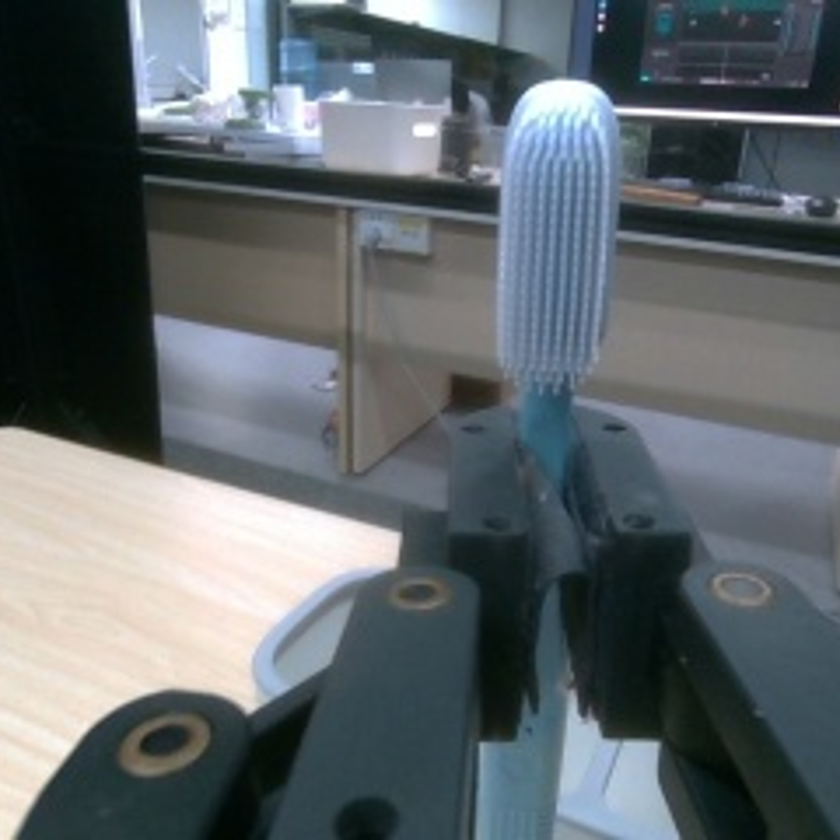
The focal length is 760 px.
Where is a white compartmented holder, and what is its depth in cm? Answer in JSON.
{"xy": [379, 134], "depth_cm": 157.8}
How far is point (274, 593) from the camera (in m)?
0.45
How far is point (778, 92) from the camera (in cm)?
158.9
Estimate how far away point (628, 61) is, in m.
1.67
